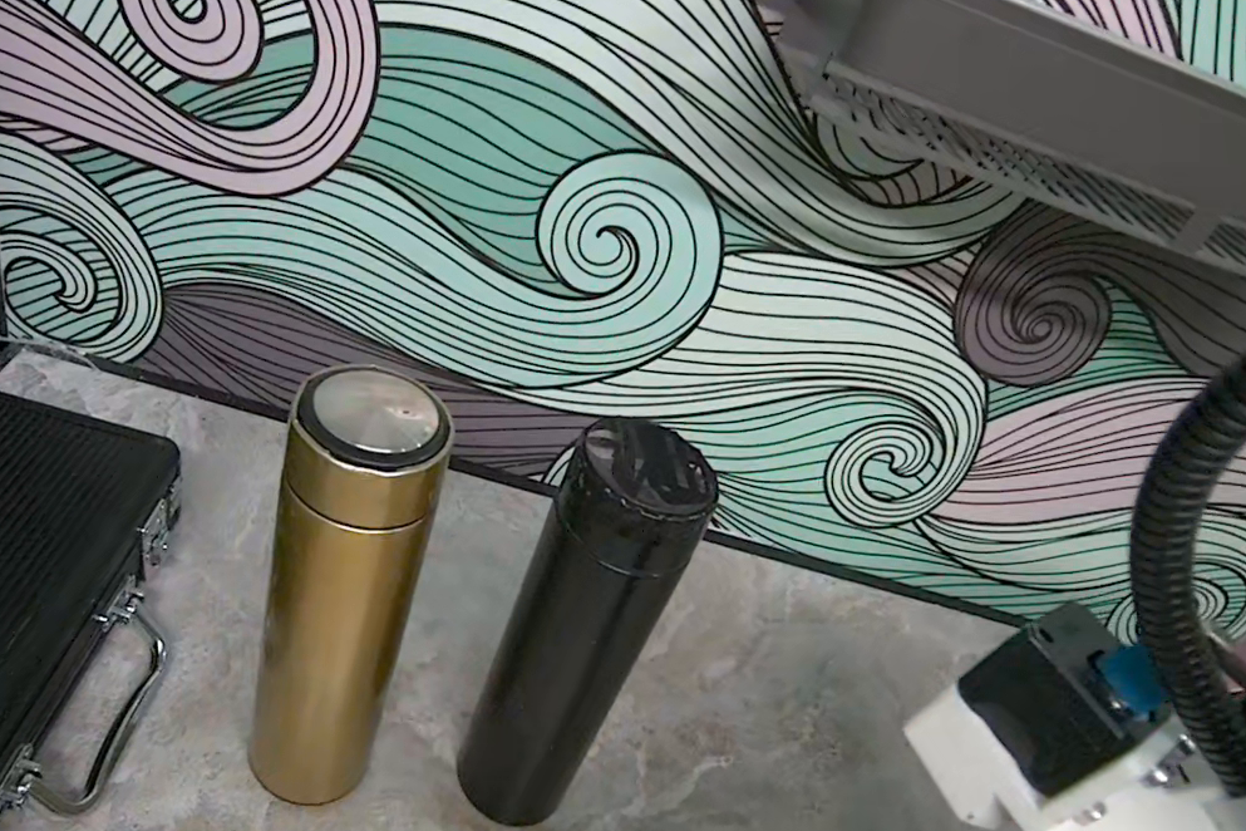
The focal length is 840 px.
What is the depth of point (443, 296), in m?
0.63
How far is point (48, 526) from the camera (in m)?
0.44
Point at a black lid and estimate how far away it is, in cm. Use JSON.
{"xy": [638, 498], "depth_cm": 33.0}
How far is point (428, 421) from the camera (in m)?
0.33
